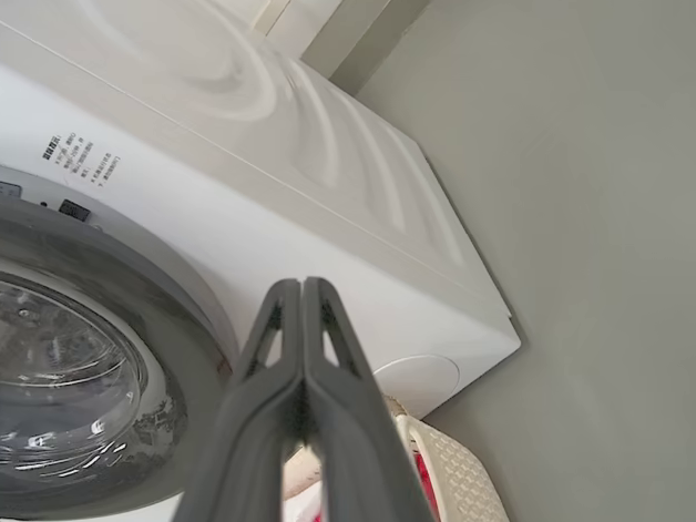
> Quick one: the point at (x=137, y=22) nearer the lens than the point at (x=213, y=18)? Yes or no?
Yes
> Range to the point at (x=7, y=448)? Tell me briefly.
Roughly 61.2 cm.
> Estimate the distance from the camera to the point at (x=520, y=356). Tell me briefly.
68.2 cm.
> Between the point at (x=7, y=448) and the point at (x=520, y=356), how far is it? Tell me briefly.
About 63.0 cm apart.
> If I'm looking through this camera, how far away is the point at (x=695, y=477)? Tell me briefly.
Close to 48.6 cm.
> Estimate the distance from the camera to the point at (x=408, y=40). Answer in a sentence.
It's 129.9 cm away.
